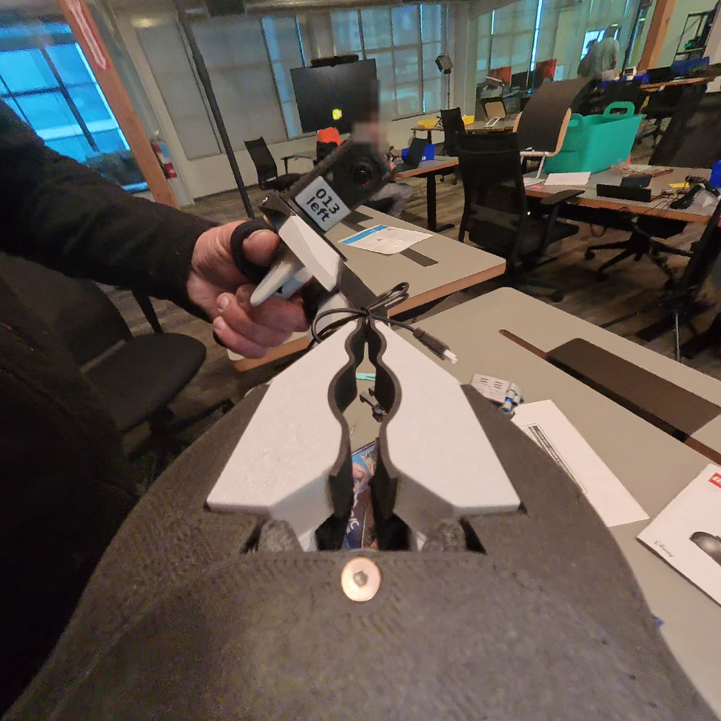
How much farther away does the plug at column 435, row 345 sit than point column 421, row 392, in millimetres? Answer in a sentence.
The front-to-back separation from point column 421, row 392 back to the plug at column 435, row 345 is 77 mm.
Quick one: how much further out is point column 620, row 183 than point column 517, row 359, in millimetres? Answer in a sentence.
Relative to the camera, point column 620, row 183 is deeper than point column 517, row 359 by 984 mm.
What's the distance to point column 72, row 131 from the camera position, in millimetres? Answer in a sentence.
By my estimate, point column 72, row 131 is 4266 mm from the camera.
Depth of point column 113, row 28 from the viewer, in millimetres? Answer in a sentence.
By my estimate, point column 113, row 28 is 4852 mm from the camera.
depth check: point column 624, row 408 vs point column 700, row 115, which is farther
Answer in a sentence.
Ranking point column 624, row 408 and point column 700, row 115 by depth, the farther comes out as point column 700, row 115.
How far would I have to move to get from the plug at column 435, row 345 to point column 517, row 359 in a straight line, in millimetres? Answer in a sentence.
The direct distance between the plug at column 435, row 345 and point column 517, row 359 works out to 584 mm.
